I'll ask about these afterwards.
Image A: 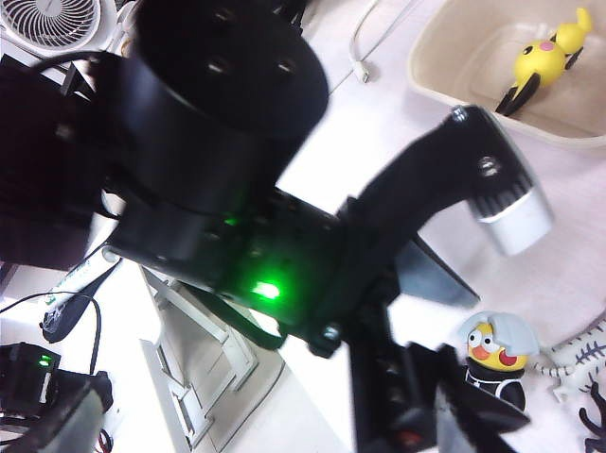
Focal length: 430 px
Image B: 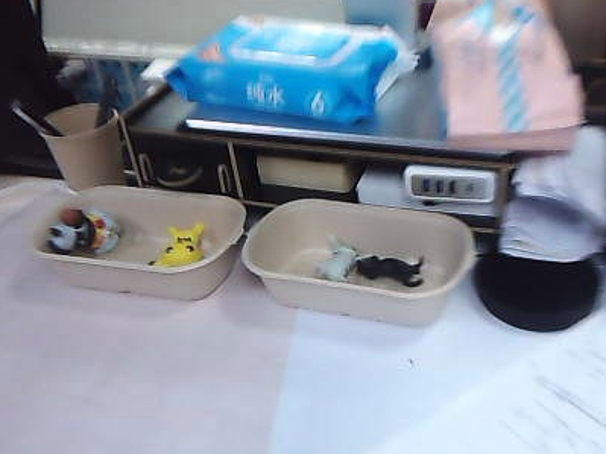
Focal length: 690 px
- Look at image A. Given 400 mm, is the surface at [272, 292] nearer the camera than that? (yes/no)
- Yes
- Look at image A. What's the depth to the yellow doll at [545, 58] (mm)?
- Around 282 mm.
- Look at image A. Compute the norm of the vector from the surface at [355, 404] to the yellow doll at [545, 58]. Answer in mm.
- It comes to 255 mm.
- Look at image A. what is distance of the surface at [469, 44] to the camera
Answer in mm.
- It's about 352 mm away.
